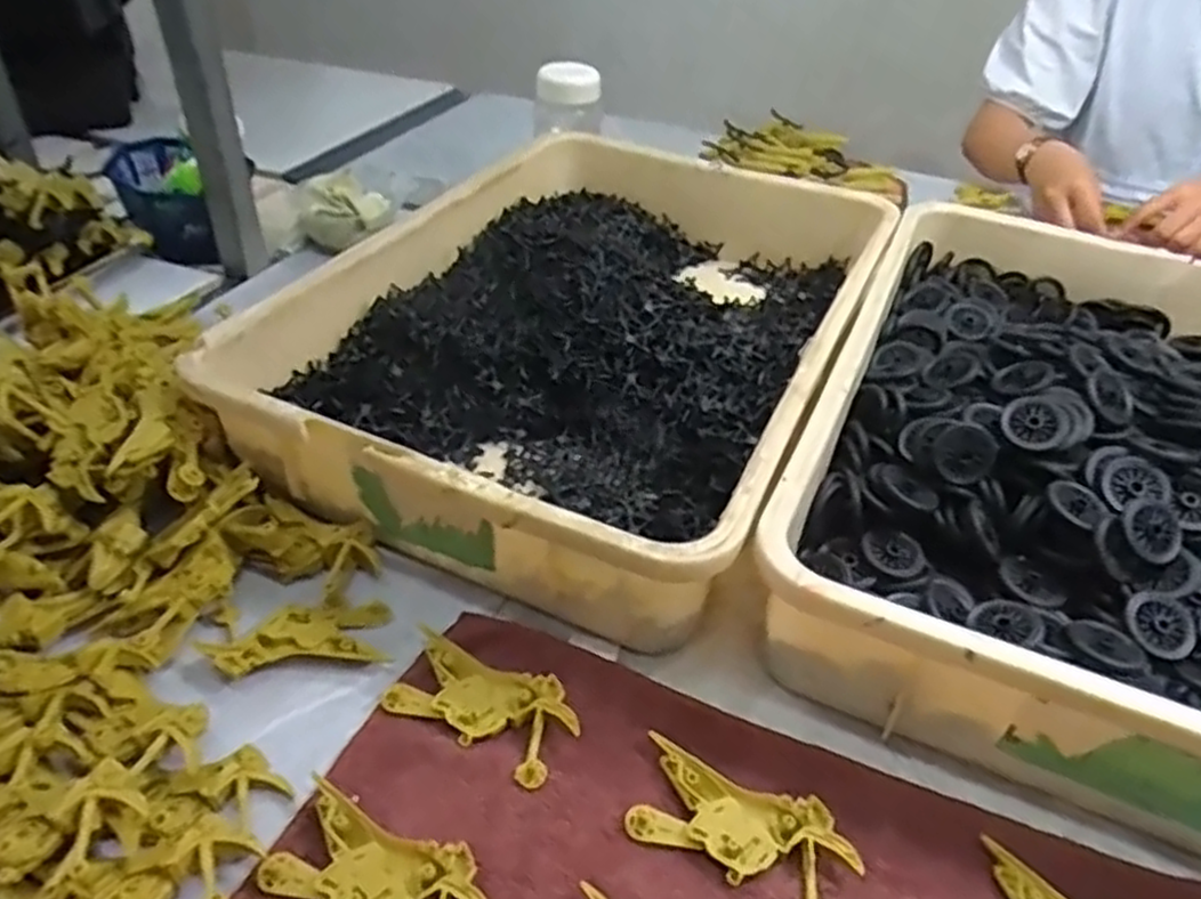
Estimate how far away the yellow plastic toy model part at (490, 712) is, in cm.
42.9
